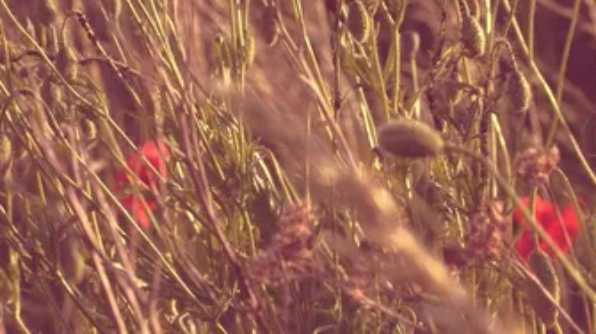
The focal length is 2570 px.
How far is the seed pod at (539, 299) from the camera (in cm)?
87.4
